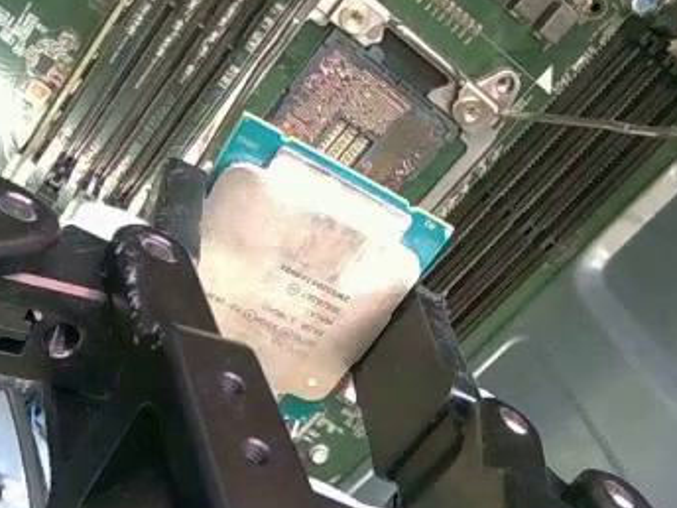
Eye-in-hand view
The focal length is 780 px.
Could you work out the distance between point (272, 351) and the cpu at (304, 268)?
0.7 inches

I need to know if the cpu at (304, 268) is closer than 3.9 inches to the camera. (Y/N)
N

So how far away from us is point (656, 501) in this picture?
8.1 inches

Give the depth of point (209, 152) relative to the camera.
9.7 inches

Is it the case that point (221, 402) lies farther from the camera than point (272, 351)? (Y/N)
N

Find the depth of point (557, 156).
10.3 inches

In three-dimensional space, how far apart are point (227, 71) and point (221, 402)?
6.8 inches

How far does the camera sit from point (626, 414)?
9.0 inches

